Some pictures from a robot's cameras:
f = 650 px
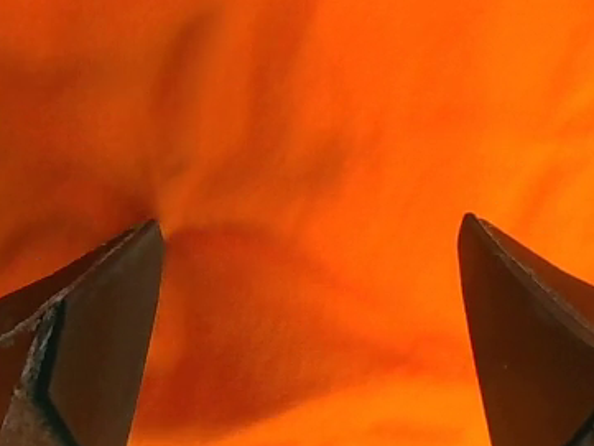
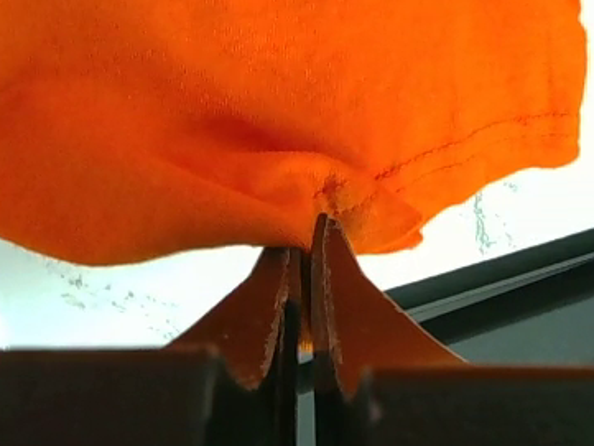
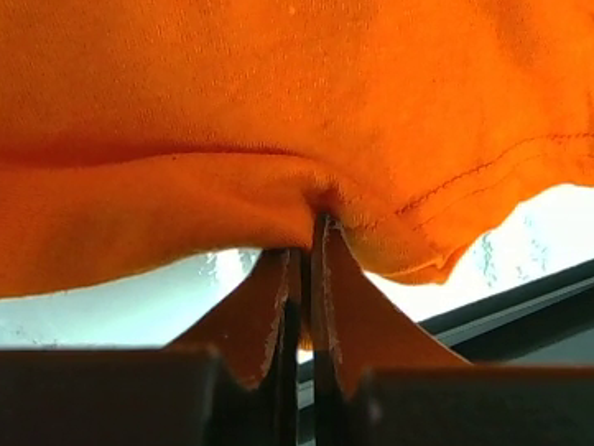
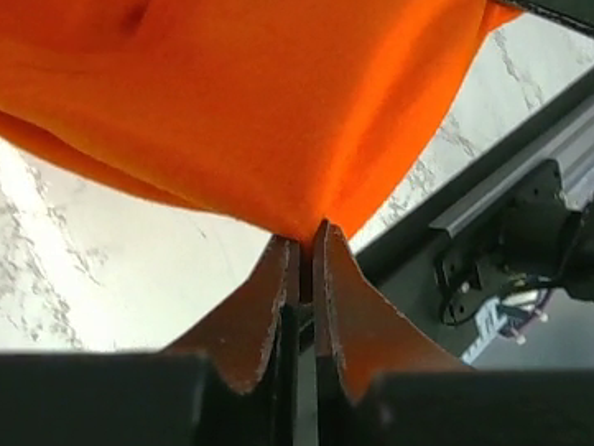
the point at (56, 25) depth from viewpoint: 28.4 cm
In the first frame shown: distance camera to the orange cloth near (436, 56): 16.1 cm
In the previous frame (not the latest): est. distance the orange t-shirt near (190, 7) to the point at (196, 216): 4.2 cm
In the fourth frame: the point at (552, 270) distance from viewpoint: 52.5 cm
